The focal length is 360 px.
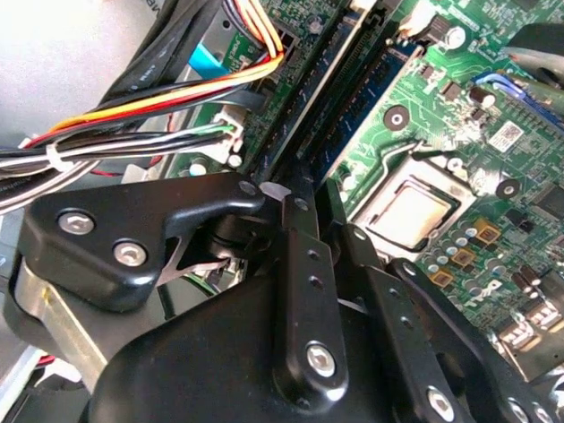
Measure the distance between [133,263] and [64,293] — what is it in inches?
0.60

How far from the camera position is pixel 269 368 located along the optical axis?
0.219 feet

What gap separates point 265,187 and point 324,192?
0.03 meters

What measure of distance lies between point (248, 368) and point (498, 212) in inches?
7.06

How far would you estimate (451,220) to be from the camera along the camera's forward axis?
18.8 cm

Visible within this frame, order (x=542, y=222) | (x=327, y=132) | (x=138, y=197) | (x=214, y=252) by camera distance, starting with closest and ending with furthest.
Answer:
(x=138, y=197) < (x=214, y=252) < (x=327, y=132) < (x=542, y=222)

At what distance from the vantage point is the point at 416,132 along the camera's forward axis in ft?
0.55

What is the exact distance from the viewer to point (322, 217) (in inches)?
5.49

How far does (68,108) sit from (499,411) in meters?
0.21

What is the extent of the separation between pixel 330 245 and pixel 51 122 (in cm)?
15.7

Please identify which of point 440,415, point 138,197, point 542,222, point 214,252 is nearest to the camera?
point 440,415

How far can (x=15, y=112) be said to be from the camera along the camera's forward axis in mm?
176

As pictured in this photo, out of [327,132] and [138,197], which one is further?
[327,132]

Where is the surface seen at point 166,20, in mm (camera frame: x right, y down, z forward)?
(-30, -51, 93)

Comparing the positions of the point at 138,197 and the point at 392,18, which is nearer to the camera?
the point at 138,197

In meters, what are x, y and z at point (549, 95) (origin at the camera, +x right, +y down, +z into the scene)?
(0.092, -0.040, 0.120)

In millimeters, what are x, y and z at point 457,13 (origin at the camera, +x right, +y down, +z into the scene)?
(70, -79, 140)

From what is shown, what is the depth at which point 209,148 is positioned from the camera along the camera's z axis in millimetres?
138

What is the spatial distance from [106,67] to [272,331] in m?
0.15

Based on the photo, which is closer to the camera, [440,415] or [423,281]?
[440,415]

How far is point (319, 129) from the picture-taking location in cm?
15.8

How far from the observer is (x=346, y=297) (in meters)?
0.10

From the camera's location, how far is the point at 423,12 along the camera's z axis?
0.12m
